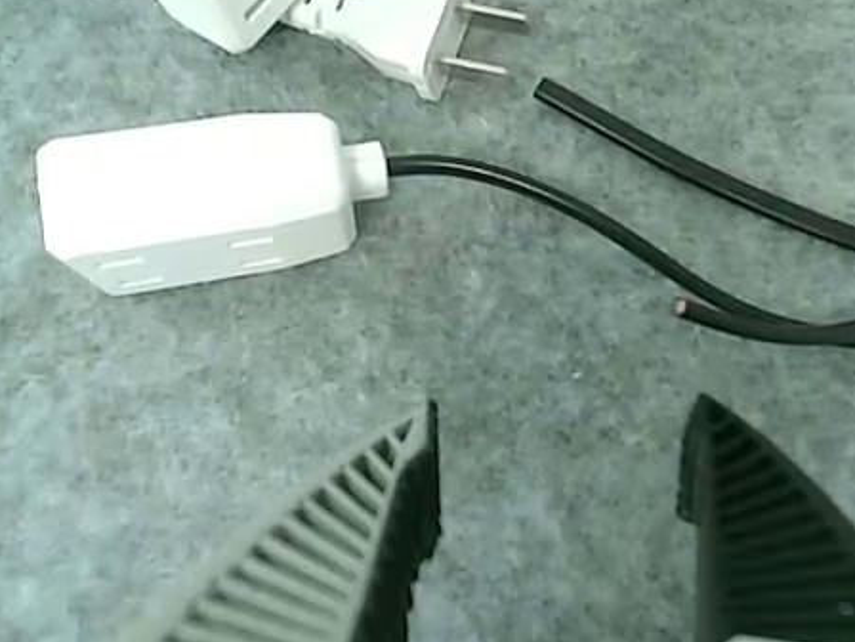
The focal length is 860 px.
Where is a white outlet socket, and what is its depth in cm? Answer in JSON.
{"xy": [189, 203], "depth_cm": 14.6}
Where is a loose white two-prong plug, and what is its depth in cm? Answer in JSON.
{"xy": [407, 21], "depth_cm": 17.4}
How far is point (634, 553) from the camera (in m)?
0.159
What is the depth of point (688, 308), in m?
0.170
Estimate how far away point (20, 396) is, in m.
0.163
